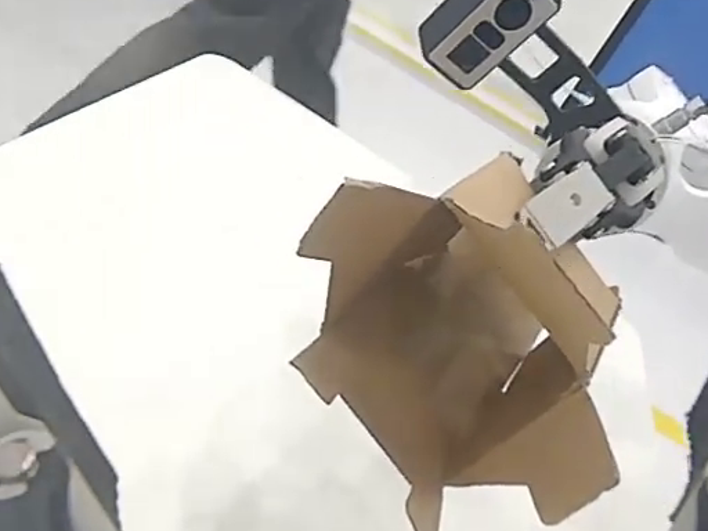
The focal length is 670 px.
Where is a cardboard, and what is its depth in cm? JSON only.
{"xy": [462, 340], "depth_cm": 32.2}
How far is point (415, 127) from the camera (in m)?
2.514
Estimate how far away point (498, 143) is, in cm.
285.7
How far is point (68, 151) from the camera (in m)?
0.497
